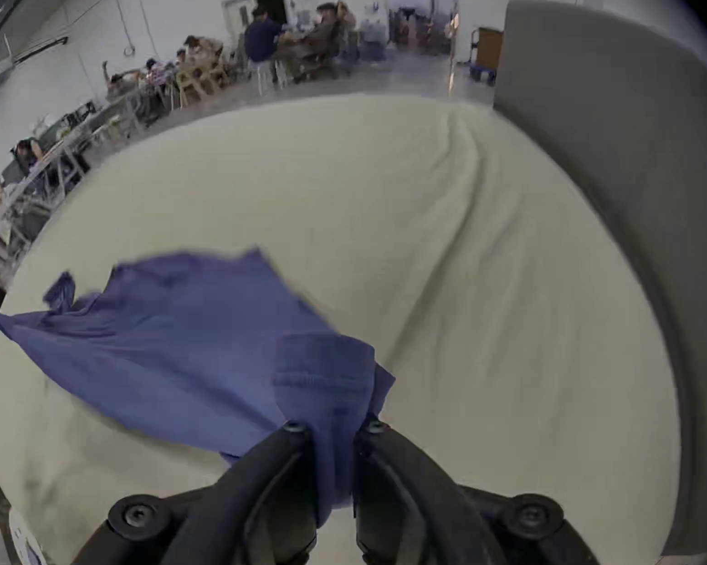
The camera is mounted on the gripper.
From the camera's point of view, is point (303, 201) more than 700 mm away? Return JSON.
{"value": false}
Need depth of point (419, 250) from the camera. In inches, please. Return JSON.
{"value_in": 13.5}
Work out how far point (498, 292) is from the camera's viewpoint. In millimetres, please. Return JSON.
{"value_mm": 302}
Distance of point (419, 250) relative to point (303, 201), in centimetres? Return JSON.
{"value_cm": 20.7}
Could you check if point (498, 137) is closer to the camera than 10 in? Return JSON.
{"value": false}
